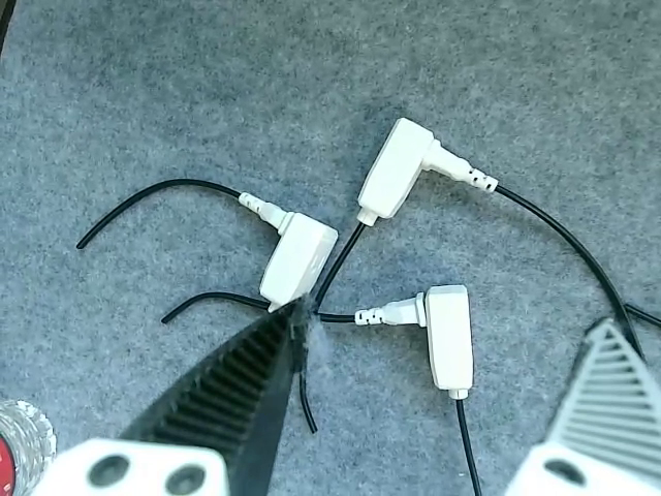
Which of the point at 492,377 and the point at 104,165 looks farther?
the point at 104,165

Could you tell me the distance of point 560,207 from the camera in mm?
245

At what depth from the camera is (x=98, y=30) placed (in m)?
0.30

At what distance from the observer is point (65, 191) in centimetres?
30.7

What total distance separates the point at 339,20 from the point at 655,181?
18.8cm

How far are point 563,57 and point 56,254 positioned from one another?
0.33 m

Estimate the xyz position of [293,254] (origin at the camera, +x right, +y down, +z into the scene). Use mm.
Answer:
(-19, 3, 246)

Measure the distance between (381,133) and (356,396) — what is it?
0.494 feet

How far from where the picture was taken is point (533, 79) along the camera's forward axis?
246mm

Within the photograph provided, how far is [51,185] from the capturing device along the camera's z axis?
309 mm

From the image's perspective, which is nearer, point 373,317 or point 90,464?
point 90,464

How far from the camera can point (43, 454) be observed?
299 millimetres

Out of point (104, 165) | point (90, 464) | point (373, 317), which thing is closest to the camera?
point (90, 464)

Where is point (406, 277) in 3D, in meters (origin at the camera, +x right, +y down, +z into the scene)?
(0.043, 0.016, 0.262)

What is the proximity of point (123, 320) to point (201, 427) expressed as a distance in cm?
24.1

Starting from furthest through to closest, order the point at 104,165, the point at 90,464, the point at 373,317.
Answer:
1. the point at 104,165
2. the point at 373,317
3. the point at 90,464

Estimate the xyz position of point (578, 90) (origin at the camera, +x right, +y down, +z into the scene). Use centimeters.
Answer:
(12.8, -8.2, 24.2)

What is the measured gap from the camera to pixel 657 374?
9.37 inches

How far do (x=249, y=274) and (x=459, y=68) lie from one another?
0.17 metres

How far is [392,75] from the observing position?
0.26m

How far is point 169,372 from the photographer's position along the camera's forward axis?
0.966ft

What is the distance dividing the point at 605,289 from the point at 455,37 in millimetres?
155

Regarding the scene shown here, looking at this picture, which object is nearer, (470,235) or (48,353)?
(470,235)
